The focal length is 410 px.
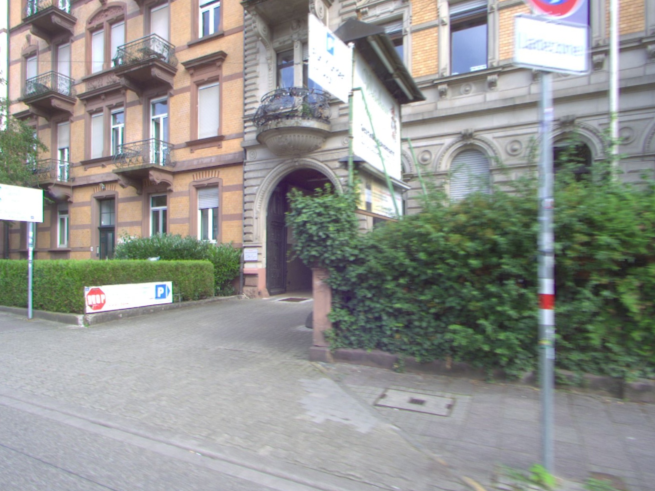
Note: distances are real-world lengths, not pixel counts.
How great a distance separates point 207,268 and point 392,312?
8073 mm

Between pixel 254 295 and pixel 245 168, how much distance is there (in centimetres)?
415

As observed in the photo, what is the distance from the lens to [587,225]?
4367 mm

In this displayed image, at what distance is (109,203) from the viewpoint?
18.0 metres

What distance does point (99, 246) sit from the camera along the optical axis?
17.4 m

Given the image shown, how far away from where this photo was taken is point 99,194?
17.3 meters

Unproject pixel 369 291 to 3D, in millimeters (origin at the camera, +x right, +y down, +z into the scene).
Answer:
(544, 588, 5387)

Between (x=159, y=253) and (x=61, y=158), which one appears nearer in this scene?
(x=159, y=253)

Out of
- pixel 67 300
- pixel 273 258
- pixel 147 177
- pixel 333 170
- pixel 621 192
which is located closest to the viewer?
pixel 621 192

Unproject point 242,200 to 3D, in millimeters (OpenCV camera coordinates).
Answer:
(-2924, -1474, 13923)

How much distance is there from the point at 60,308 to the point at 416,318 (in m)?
8.15

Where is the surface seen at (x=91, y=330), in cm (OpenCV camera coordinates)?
(-478, 165, 803)

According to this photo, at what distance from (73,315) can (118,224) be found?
29.2 ft

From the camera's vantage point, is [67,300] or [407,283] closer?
[407,283]

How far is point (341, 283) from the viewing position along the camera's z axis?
220 inches

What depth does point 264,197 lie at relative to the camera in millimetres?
13531

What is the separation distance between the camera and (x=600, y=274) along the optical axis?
432 centimetres

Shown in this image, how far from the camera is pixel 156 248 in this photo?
1315 centimetres

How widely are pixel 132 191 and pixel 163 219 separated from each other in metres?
1.89

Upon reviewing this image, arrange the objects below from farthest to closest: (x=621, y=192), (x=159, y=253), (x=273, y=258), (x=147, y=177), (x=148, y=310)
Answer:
(x=147, y=177)
(x=273, y=258)
(x=159, y=253)
(x=148, y=310)
(x=621, y=192)

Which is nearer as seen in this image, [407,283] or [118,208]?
[407,283]

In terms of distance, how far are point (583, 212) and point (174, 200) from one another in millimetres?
13892

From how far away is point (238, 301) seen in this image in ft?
40.1
